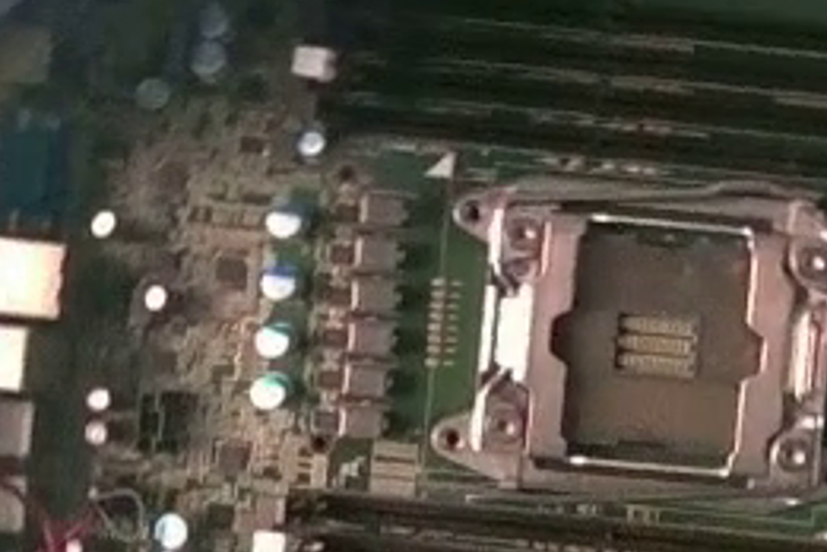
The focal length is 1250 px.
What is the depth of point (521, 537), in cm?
30.7
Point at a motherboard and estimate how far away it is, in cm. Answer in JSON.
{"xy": [594, 366], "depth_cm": 30.5}
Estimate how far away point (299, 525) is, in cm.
30.0
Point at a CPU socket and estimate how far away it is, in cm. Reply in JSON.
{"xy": [657, 318], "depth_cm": 30.5}
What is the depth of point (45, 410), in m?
0.31
